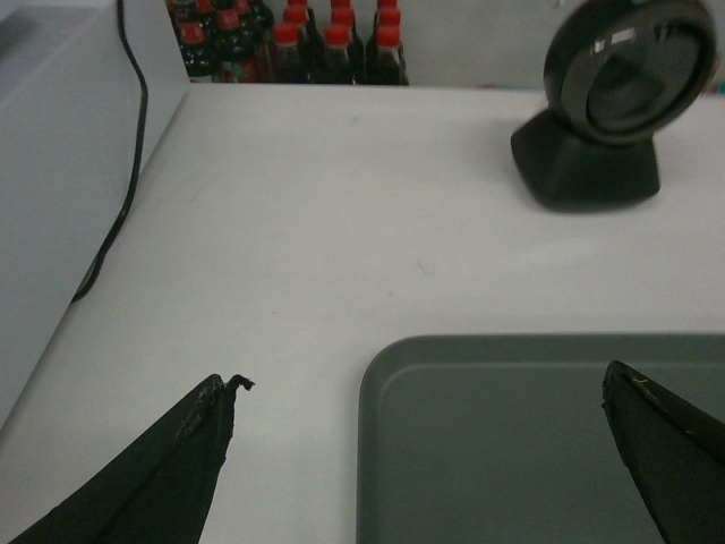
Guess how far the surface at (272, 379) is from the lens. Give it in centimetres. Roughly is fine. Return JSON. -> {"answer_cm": 24}
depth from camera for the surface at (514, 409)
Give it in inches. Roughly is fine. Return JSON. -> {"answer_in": 9}
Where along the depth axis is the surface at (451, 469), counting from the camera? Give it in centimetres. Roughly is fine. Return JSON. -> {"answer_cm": 21}
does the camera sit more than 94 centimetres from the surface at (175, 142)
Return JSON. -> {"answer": false}
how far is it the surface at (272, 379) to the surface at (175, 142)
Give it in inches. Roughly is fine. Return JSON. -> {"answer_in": 10}
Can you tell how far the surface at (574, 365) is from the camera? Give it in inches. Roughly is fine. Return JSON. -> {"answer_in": 10}
